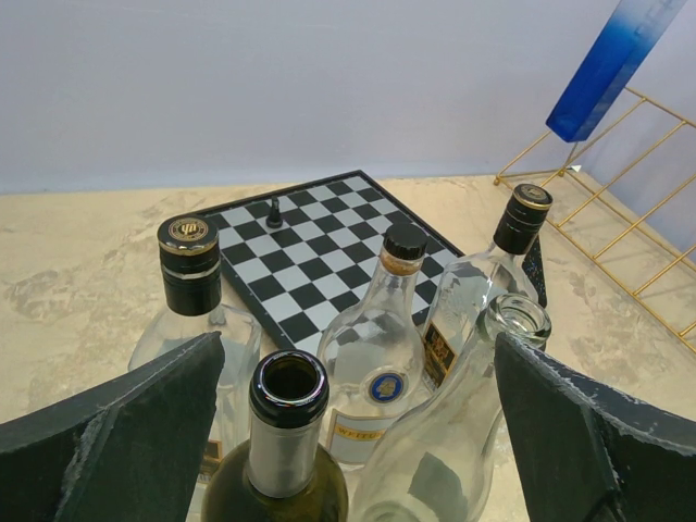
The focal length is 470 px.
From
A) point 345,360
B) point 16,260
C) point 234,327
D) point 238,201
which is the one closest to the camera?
point 234,327

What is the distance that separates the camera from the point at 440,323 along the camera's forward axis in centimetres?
40.2

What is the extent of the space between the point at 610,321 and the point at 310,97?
1.837ft

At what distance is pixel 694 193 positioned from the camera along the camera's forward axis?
2.672ft

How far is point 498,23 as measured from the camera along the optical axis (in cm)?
73.7

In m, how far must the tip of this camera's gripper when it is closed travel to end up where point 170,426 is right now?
0.061

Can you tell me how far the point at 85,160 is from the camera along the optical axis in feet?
2.275

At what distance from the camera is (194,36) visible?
63.1 centimetres

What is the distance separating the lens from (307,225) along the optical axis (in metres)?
0.679

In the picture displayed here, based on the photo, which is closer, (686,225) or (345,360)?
(345,360)

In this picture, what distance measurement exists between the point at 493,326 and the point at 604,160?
97.5cm

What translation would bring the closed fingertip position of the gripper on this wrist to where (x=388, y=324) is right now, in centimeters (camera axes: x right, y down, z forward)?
(2.6, 2.0, 18.7)

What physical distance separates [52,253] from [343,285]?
0.357m

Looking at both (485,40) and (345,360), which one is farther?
(485,40)

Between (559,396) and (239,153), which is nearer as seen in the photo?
(559,396)

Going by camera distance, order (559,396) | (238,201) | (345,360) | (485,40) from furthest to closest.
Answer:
1. (485,40)
2. (238,201)
3. (345,360)
4. (559,396)

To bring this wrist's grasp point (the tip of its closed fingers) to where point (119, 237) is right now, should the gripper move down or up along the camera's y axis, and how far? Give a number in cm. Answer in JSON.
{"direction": "up", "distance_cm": 5.6}

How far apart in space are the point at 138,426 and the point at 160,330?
0.634 feet

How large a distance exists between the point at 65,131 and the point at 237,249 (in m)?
0.292

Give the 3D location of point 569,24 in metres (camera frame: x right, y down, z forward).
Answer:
(0.382, -0.408, 0.775)

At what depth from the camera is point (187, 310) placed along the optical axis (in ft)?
0.847

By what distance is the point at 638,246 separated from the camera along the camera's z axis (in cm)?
80.4

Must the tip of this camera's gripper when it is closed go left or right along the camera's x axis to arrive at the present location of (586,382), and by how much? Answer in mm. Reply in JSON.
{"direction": "right", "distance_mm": 50}

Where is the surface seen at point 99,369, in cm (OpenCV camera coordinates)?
(-24.9, 10.9, 48.6)

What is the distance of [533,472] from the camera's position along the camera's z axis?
114 millimetres

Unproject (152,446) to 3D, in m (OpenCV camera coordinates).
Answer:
(-0.039, 0.038, 0.097)

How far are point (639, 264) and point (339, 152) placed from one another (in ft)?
1.804
